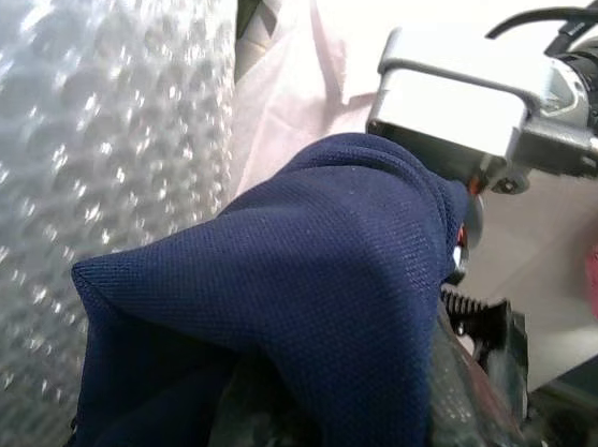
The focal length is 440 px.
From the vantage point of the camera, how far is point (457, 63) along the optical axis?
113mm

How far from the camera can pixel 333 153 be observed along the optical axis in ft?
0.306

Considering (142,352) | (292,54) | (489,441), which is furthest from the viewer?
(292,54)

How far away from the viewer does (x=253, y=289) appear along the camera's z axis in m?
0.060

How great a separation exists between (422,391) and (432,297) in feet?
0.044

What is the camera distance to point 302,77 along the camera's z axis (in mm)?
421

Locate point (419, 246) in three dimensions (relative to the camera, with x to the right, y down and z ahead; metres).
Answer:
(0.018, 0.003, 0.066)

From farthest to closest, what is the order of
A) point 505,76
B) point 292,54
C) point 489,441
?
1. point 292,54
2. point 505,76
3. point 489,441

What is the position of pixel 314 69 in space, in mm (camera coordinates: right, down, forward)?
(15, -150, 418)

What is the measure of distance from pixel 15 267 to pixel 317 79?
1.211ft

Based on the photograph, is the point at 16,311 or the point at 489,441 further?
the point at 16,311

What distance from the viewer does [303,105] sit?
43.0cm

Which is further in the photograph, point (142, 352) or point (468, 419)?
point (142, 352)

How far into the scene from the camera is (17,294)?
0.101 meters

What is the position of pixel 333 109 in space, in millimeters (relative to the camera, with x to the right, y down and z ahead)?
(34, -113, 432)

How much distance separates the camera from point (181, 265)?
6.6 centimetres

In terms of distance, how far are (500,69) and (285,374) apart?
98 millimetres

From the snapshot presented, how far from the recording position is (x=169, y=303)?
65mm

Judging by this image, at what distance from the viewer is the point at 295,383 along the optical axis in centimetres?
5.5

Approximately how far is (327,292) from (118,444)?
0.049 m

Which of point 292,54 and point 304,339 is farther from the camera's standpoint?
point 292,54

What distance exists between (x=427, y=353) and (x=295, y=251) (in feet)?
0.073
